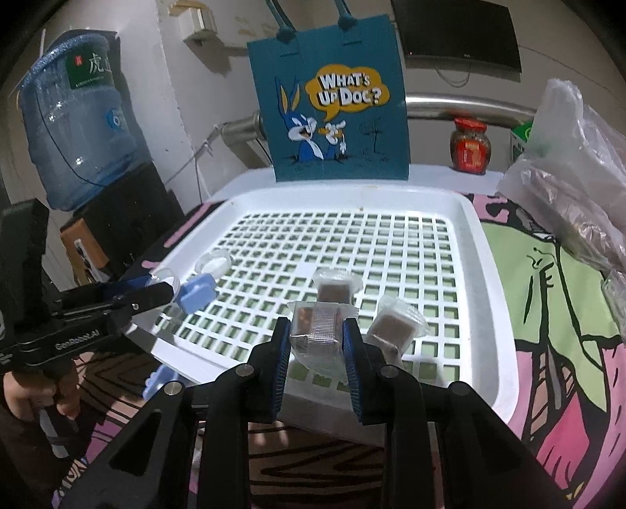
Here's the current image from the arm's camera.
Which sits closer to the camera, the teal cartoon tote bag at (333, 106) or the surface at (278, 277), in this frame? surface at (278, 277)
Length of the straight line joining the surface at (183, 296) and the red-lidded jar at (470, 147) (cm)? 48.1
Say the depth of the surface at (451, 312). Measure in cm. 15.3
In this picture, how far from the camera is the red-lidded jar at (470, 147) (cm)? 32.9
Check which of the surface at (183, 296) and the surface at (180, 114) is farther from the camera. surface at (180, 114)
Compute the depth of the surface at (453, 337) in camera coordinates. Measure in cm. 13.8
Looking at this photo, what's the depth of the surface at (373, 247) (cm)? 22.6
